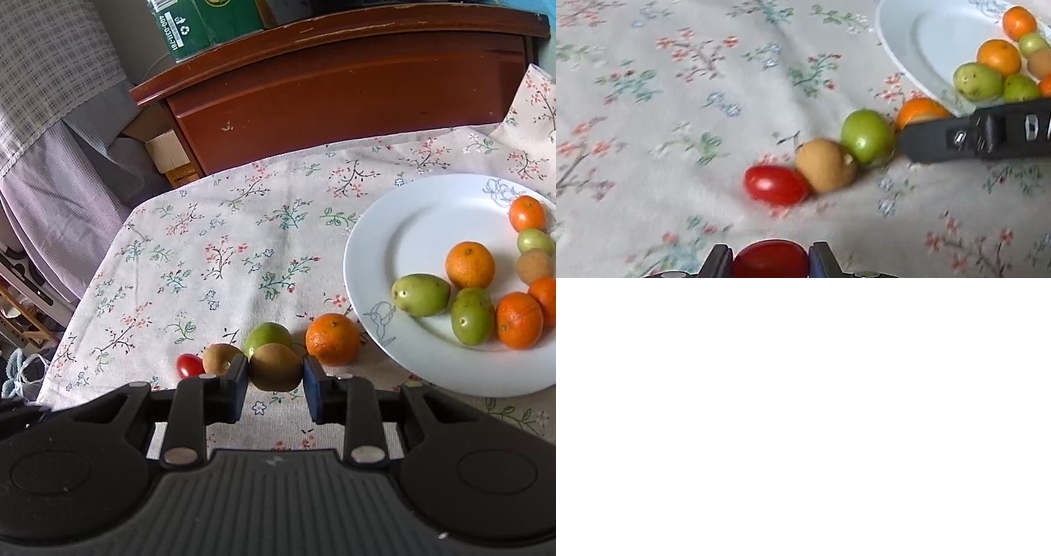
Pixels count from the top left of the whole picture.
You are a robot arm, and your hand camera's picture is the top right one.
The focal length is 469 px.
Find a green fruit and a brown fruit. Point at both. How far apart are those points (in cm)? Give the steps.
Green fruit: at (866, 135), depth ≈ 24.2 cm
Brown fruit: at (823, 164), depth ≈ 22.7 cm
Gap across the image ≈ 2.8 cm
Depth gap = 24.2 - 22.7 = 1.5 cm
Total distance = sqrt(gap across the image^2 + depth gap^2) = sqrt(2.8^2 + 1.5^2) = 3.2 cm
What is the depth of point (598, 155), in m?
0.240
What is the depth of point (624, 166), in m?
0.237
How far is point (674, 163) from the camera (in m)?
0.243
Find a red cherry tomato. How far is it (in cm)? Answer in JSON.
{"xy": [771, 268], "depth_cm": 14.4}
